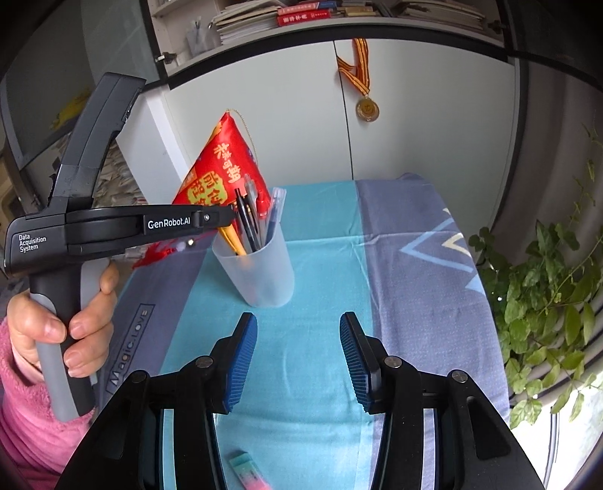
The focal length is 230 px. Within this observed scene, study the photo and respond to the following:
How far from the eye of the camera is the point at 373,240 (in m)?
0.32

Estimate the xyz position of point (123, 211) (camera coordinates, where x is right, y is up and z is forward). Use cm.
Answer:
(-7.6, 2.0, 7.8)

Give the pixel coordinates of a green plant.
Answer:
(542, 301)

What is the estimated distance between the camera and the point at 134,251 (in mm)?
1229

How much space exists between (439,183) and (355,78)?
15.63 inches

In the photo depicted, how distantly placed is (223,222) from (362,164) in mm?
550

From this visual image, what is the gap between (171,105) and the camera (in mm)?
534

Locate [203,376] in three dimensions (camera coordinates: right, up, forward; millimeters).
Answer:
(-32, -39, 65)

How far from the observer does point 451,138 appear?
1.588ft

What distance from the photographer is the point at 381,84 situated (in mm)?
432

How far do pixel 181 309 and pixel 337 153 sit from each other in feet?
1.82

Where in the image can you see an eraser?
(248, 471)

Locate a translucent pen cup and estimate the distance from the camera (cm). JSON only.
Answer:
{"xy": [260, 269], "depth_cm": 22.5}

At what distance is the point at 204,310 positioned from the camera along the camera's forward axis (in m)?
0.29

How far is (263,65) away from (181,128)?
1.110 feet

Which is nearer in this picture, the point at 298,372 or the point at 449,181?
the point at 298,372

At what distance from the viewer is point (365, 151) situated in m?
0.58

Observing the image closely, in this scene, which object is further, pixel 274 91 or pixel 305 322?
pixel 274 91

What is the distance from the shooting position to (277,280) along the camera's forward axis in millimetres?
249

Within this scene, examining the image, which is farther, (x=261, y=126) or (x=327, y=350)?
(x=261, y=126)
